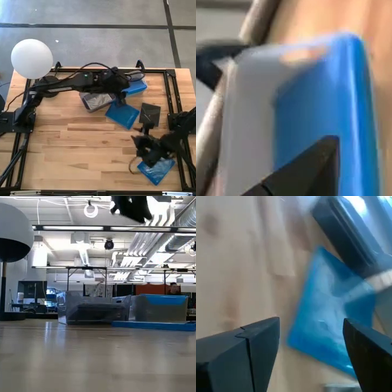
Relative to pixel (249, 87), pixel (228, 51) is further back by 0.099 m.
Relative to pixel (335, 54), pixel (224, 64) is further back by 0.119 m.
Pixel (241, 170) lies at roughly 0.353 m from the camera.
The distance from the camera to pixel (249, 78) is 0.396 m.
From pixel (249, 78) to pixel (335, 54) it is 0.088 m.
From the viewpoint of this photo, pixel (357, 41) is 0.372 m away.
